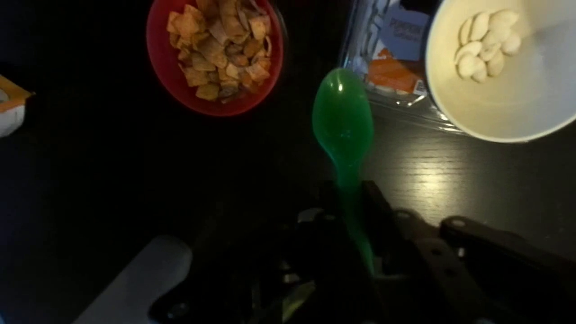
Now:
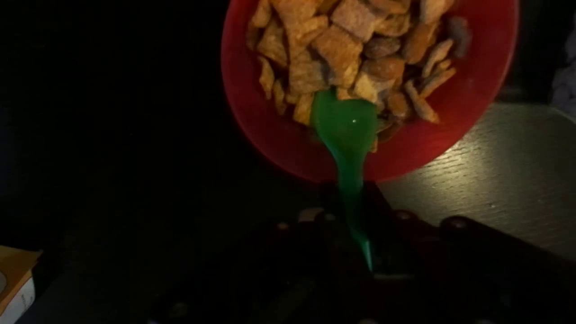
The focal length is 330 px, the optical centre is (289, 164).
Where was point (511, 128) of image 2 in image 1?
hidden
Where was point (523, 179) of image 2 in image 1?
hidden
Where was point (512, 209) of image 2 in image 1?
hidden
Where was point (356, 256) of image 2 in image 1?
on the gripper
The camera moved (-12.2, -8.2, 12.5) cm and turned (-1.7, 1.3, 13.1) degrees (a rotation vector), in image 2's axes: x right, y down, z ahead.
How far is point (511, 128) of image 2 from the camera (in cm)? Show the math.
Same point in image 1: hidden, so can't triangulate
Estimated depth: about 20.8 cm
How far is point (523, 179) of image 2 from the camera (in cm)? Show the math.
Same point in image 1: hidden, so can't triangulate
Estimated depth: about 22.5 cm
